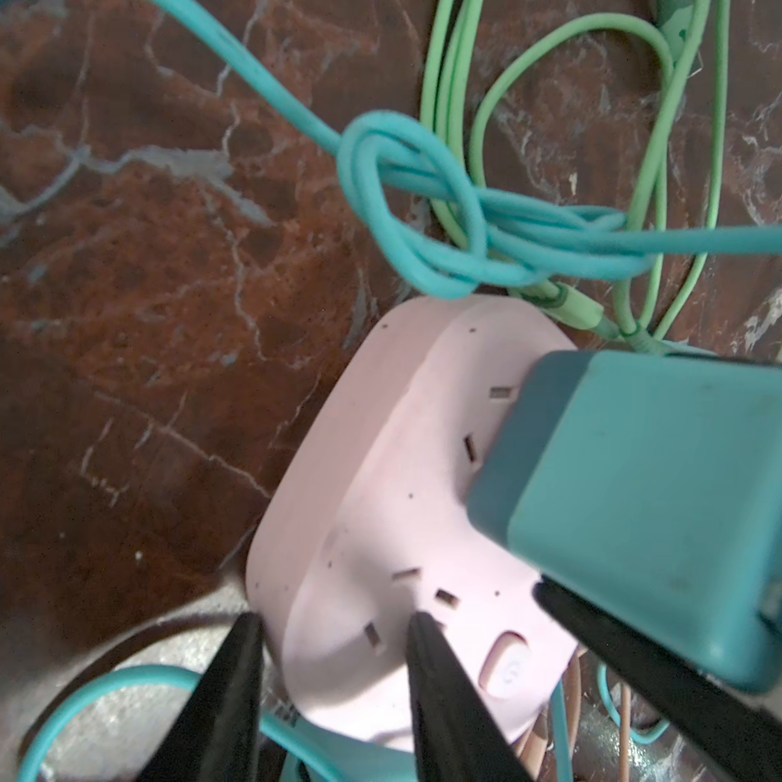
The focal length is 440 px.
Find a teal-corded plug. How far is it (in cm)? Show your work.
Location: (674, 479)
Endpoints: (610, 613), (733, 363)
Size in pixels = √((733 − 610)² + (613 − 363)²) = 279 px
True size ≈ 3.9 cm
Depth = focal length × true size ÷ size in pixels = 440 × 3.9 ÷ 279 = 6.2 cm
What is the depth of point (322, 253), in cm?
10.8
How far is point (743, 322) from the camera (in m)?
0.223
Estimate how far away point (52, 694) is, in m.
0.092
